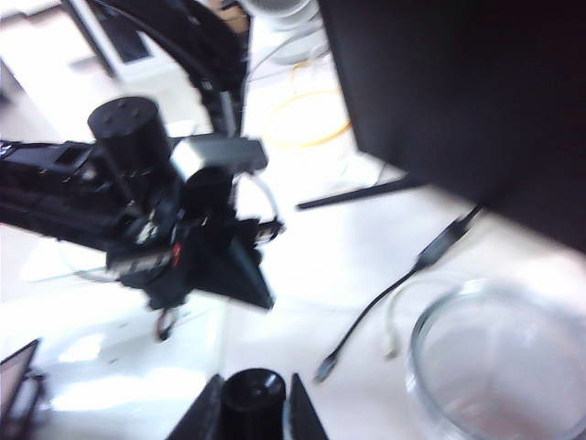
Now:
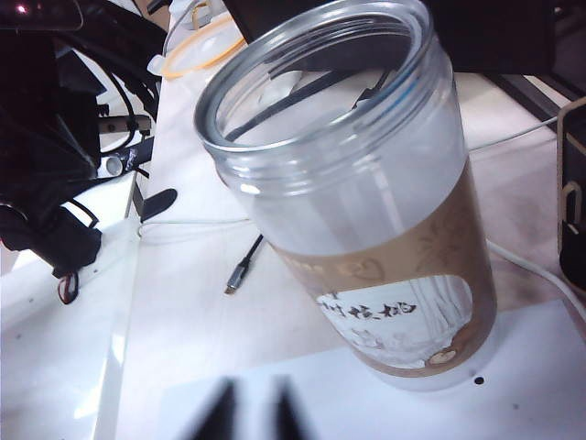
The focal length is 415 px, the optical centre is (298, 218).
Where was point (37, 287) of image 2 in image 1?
[130, 314]
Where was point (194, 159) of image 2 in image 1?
hidden
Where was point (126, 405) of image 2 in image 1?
out of view
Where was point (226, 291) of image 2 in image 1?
[313, 380]
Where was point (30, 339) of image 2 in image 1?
[125, 368]
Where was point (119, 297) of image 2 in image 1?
[211, 351]
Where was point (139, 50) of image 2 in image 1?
[212, 51]
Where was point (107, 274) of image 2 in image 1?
[197, 322]
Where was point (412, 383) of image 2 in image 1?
out of view
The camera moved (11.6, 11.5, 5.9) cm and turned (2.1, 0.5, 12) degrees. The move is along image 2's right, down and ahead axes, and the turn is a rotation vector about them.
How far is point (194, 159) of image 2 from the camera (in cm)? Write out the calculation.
In image 1: hidden, so can't triangulate
Estimated depth ≈ 57.5 cm
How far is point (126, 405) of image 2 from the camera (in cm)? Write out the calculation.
In image 1: out of view, so can't triangulate
Estimated depth ≈ 34.7 cm
